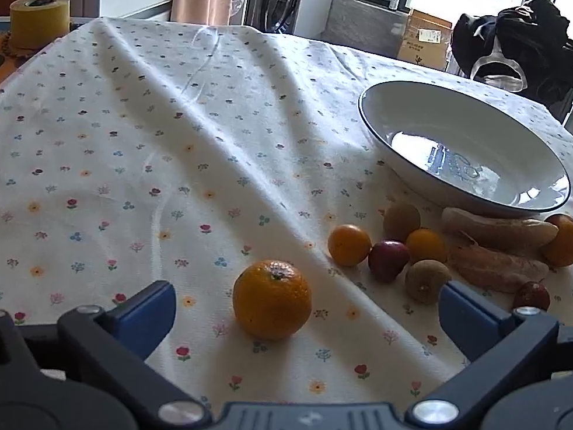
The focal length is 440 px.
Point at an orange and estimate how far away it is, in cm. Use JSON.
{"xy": [272, 308], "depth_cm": 19.8}
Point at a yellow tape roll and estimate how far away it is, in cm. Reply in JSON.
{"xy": [39, 18], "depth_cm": 41.7}
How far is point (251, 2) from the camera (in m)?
1.68
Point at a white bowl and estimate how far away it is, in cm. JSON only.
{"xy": [457, 150], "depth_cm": 41.5}
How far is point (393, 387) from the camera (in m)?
0.20
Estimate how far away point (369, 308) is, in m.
0.23
